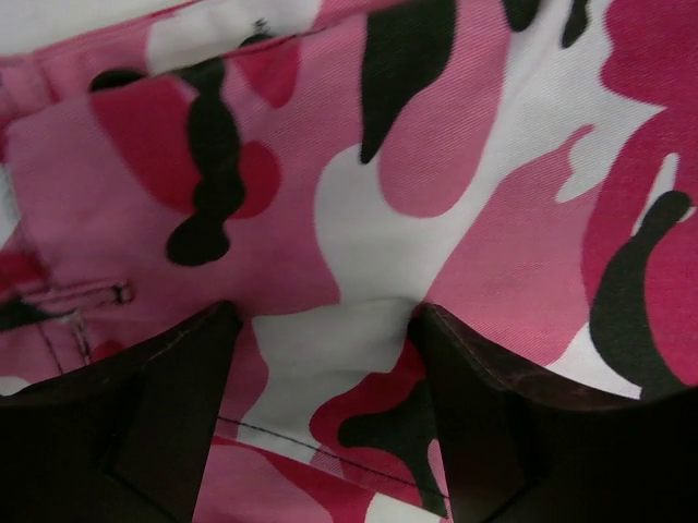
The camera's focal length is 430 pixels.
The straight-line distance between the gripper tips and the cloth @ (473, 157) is 70 mm.
